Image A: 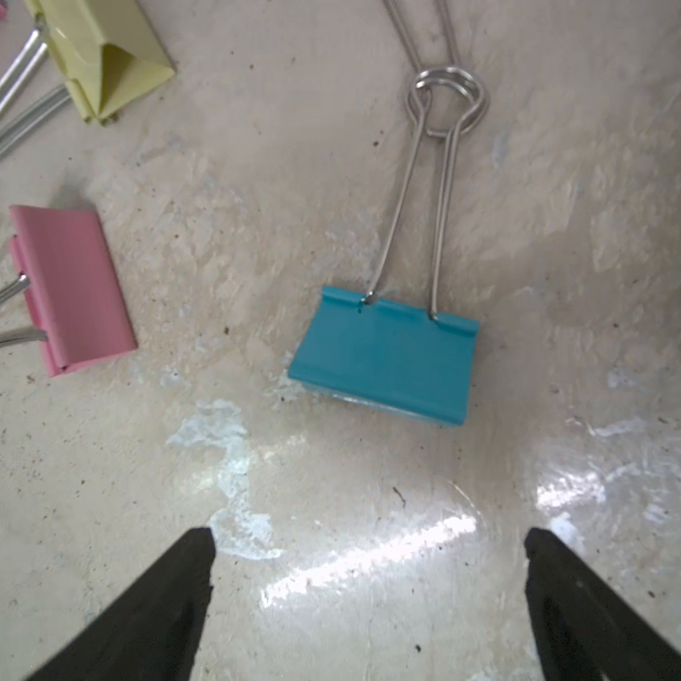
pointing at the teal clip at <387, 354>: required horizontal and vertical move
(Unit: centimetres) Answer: Translate 0.5 centimeters right and 3.3 centimeters up.
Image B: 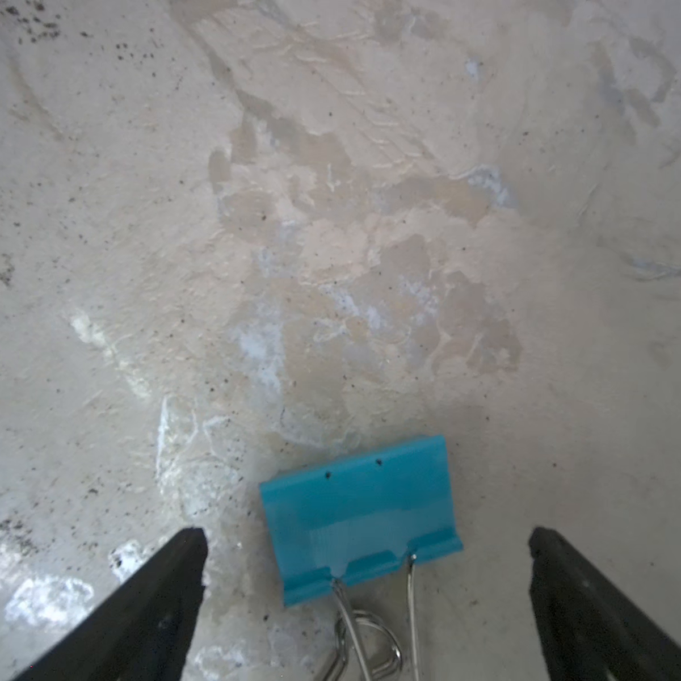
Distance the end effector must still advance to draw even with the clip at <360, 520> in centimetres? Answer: Around 0.9 centimeters forward.
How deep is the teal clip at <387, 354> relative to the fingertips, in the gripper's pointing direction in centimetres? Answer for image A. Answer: Roughly 3.7 centimeters ahead of the tips.
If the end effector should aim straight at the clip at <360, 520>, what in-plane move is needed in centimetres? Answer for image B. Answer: The offset is 0.3 centimeters left and 0.1 centimeters up.
